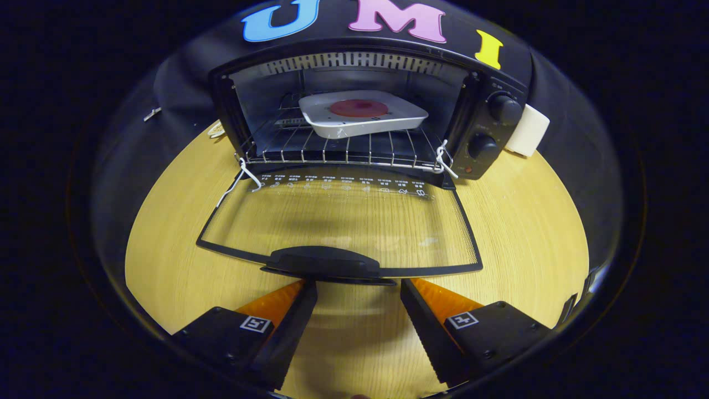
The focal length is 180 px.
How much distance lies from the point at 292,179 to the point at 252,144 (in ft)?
0.249

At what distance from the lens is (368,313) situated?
5.36 inches

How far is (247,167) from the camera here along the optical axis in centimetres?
19.0

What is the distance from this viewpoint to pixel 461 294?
14.5cm

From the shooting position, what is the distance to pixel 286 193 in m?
0.209

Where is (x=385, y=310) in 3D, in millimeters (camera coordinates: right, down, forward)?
(24, 107, 138)

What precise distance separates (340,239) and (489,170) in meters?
0.295

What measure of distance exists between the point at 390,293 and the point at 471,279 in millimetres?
93

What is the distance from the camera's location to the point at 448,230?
190 mm

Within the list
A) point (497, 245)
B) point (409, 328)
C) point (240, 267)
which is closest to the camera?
point (409, 328)

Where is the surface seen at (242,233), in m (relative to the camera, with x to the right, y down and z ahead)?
(-0.134, 0.034, 0.176)

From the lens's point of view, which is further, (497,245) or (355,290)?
(497,245)

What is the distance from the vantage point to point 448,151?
0.611ft

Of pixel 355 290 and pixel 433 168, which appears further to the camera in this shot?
pixel 433 168

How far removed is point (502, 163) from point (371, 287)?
0.371m

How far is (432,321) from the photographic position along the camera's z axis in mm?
73

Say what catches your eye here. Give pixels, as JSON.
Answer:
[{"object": "desk", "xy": [527, 221]}]

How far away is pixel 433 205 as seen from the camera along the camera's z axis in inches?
8.24
